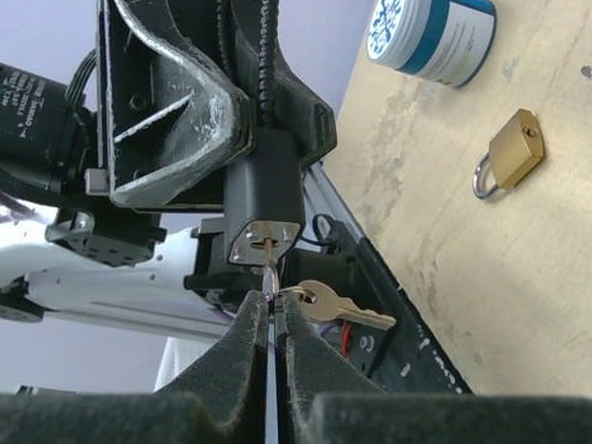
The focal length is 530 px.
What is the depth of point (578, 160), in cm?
26.9
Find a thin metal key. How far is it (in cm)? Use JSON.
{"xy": [326, 308], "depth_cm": 42.4}
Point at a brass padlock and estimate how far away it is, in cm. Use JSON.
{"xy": [512, 157], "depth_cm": 30.2}
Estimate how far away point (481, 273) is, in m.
0.330
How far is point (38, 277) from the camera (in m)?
0.491
